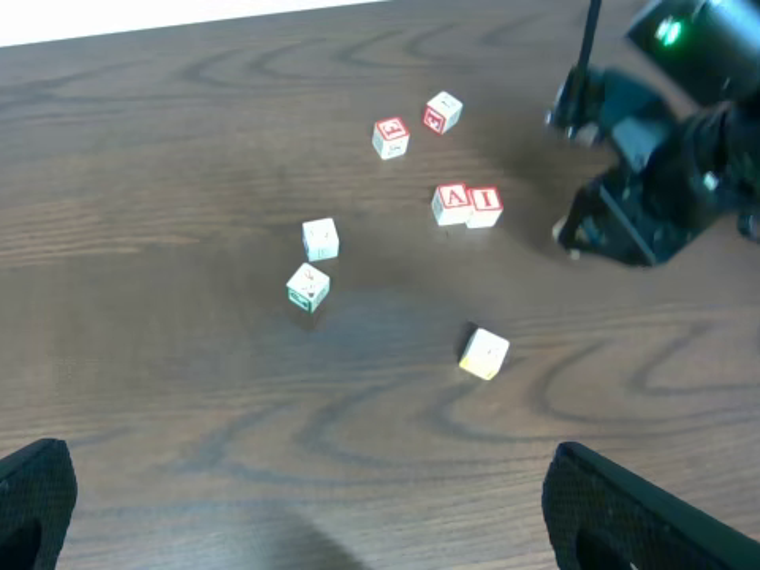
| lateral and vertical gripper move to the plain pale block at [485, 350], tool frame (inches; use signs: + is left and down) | (-6.2, 7.0) |
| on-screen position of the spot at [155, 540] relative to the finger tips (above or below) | below |
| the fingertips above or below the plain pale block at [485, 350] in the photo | below |
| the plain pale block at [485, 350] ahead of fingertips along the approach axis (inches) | 12.2 |
